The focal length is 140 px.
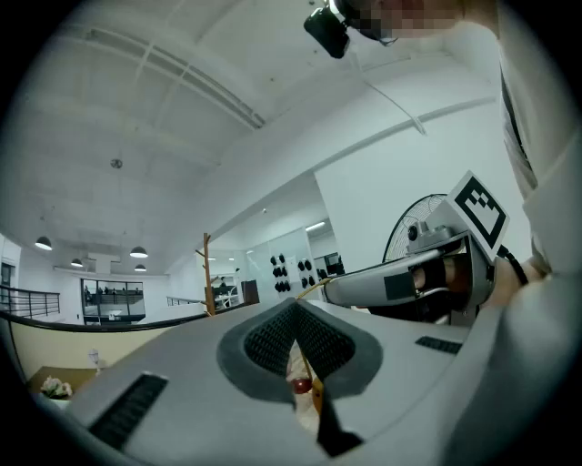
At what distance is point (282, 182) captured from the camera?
1426 millimetres

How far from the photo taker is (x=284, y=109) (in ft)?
5.335

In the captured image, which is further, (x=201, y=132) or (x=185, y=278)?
(x=185, y=278)

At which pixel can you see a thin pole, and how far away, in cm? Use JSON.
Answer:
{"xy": [207, 274], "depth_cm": 96.8}

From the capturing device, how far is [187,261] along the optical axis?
3.632 meters

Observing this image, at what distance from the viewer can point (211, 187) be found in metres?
2.459

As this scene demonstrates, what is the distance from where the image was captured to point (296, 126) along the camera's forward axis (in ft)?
4.703

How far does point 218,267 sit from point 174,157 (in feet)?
14.164

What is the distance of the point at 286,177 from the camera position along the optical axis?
1.398 m

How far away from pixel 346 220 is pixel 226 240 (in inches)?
165.80

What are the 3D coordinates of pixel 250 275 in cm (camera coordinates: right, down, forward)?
(-141.6, 152.2, 444.6)

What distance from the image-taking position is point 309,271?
3306 mm

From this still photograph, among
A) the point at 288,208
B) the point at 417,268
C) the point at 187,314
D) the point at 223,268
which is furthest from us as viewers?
the point at 223,268

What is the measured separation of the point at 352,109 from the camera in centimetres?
105.4

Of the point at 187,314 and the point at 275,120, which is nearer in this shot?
the point at 275,120

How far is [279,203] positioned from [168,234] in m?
4.323

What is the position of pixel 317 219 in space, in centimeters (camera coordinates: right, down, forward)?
(64.8, -27.8, 338.5)

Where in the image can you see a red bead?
(300, 385)

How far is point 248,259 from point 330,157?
427.5 centimetres
